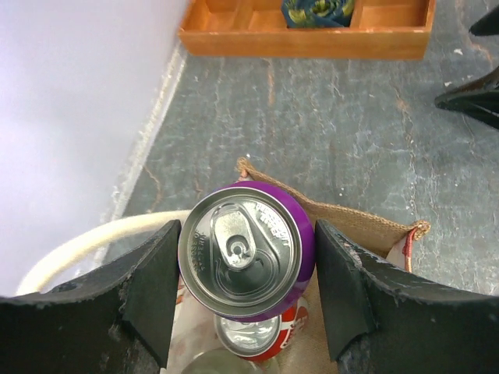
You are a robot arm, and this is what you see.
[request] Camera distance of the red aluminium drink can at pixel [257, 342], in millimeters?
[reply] It's roughly 226 millimeters from the lens.
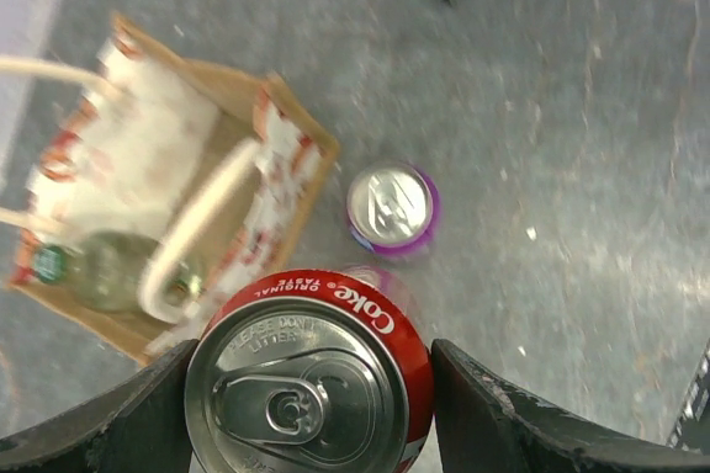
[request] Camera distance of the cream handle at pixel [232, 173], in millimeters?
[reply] It's roughly 235 millimeters from the lens.
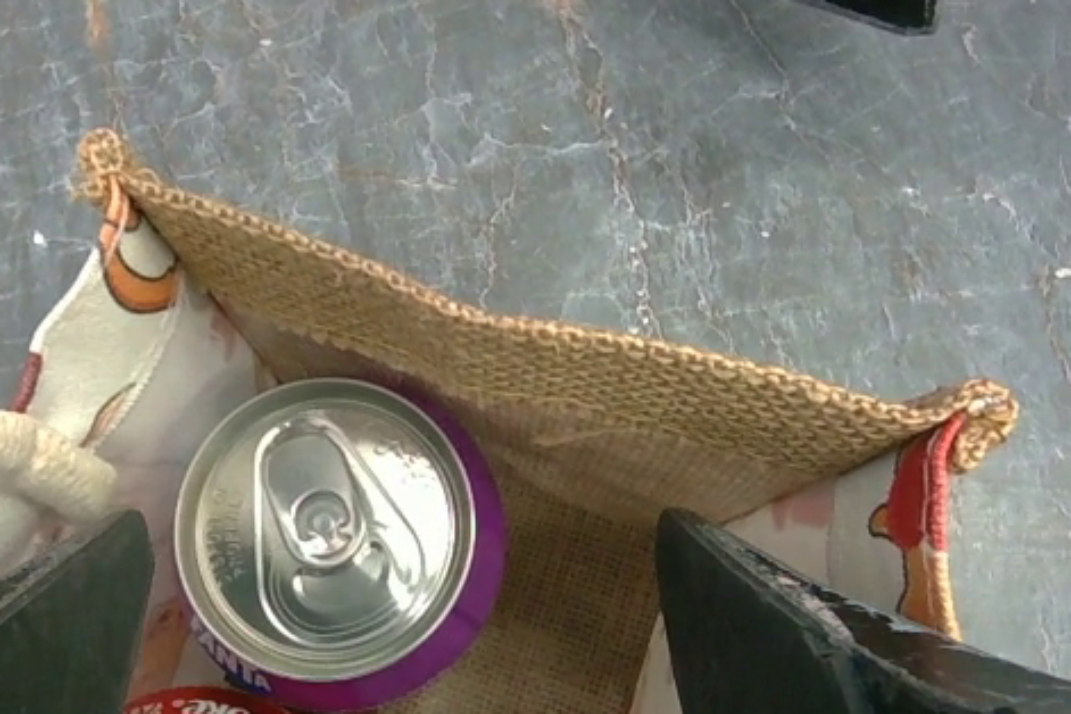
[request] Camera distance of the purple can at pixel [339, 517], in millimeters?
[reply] It's roughly 155 millimeters from the lens.
